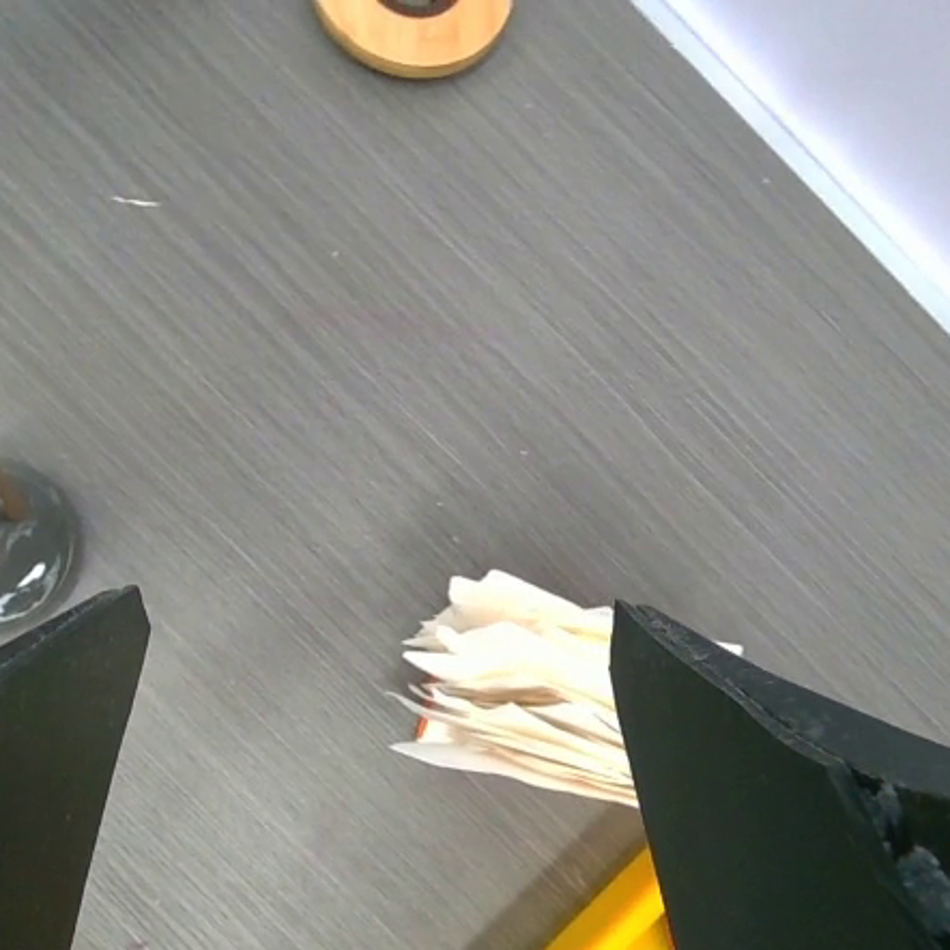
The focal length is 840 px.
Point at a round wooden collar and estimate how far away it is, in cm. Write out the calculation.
Location: (400, 37)
Edge pixels: (336, 39), (497, 39)
Apparent size = 497 − 336 = 161 px
Physical size ≈ 9.3 cm
Depth = focal length × physical size ÷ apparent size = 840 × 9.3 ÷ 161 = 48.5 cm
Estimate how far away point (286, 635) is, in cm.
44.1
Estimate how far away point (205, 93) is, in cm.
47.7
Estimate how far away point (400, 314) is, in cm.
47.7
